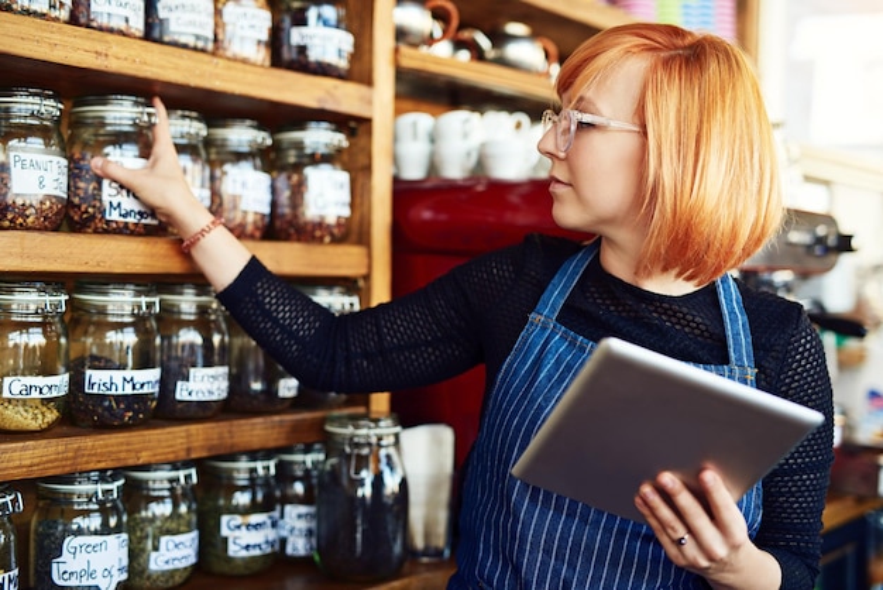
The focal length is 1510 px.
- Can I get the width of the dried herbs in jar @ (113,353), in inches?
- The physical width of the dried herbs in jar @ (113,353) comes out to 3.8 inches.
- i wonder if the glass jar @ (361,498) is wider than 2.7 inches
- Yes.
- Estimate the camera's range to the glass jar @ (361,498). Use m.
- The camera sees the glass jar @ (361,498) at a depth of 1.791 meters.
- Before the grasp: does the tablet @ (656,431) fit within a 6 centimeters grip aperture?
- No.
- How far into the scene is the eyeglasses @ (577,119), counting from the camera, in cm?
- Along the camera's viewing axis, the eyeglasses @ (577,119) is 157.7 centimeters out.
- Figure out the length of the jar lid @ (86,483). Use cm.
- In the real world, the longest dimension of the jar lid @ (86,483) is about 9.4 centimeters.
